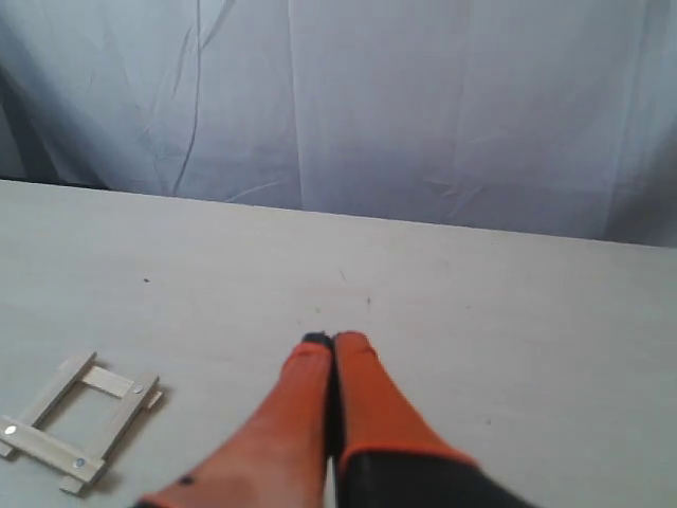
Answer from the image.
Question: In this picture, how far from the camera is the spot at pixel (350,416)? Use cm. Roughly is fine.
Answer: 8 cm

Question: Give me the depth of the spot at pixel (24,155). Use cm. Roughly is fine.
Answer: 100 cm

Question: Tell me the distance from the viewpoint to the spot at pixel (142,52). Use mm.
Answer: 808 mm

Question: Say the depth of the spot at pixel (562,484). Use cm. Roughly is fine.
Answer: 40 cm

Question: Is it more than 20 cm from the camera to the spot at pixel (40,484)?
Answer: Yes

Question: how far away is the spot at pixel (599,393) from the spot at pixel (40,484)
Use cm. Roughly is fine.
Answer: 47 cm

